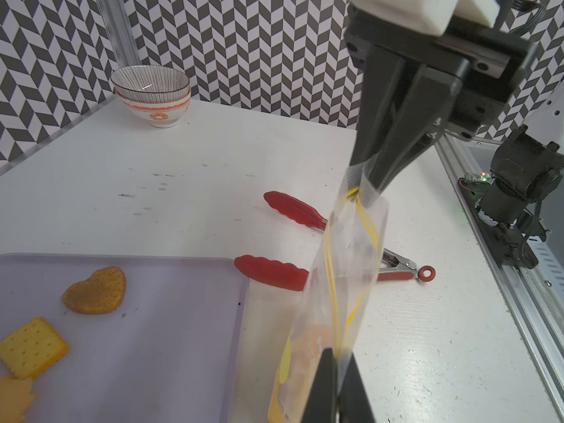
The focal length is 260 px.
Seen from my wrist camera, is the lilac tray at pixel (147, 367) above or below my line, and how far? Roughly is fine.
down: 0.14m

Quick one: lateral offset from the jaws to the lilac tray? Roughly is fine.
left: 0.15m

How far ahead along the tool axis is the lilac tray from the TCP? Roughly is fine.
0.08m

